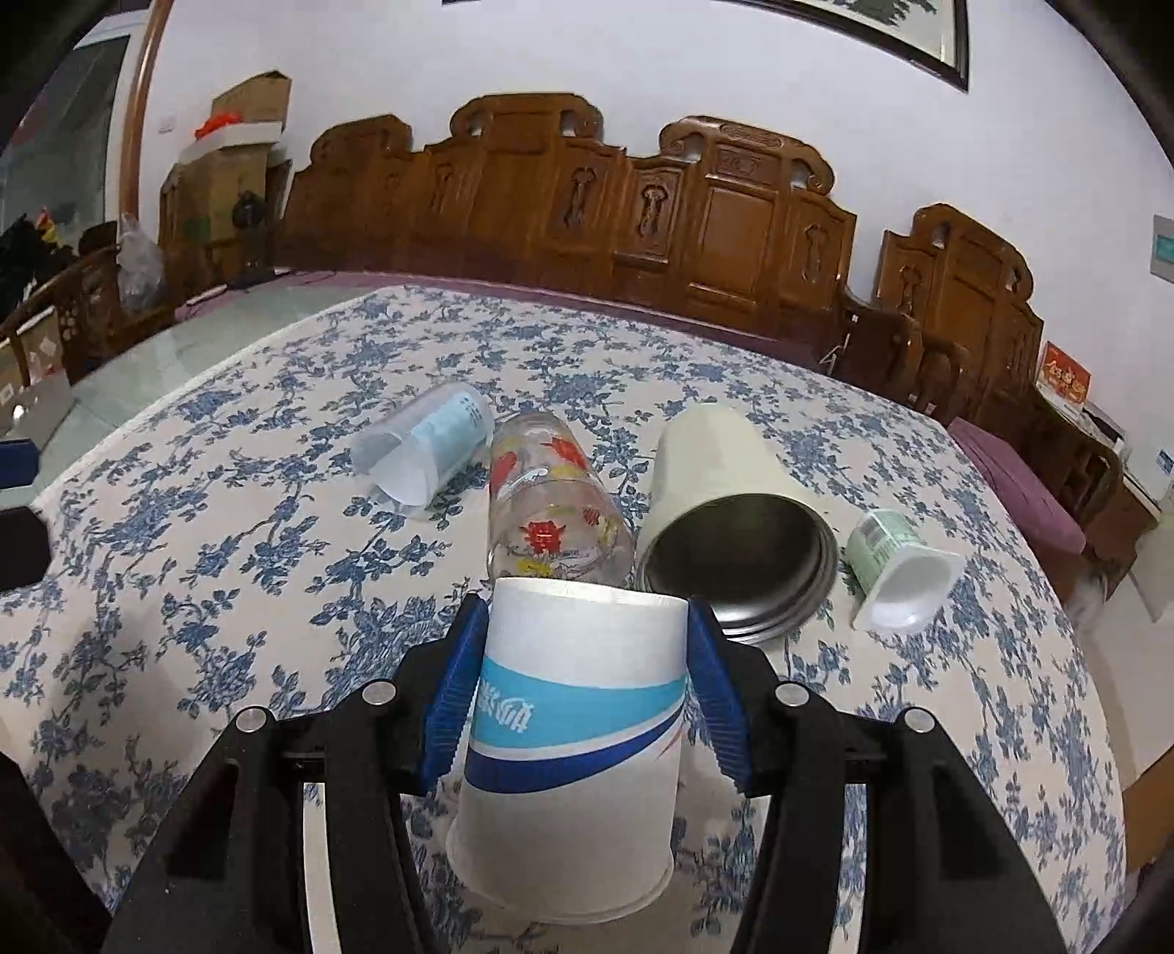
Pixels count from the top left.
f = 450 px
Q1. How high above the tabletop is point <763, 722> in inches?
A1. Approximately 4.2 in.

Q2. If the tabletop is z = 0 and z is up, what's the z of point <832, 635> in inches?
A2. Approximately 0.0 in.

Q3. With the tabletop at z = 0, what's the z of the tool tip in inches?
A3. Approximately 2.8 in.

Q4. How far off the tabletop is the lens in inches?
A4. Approximately 6.9 in.

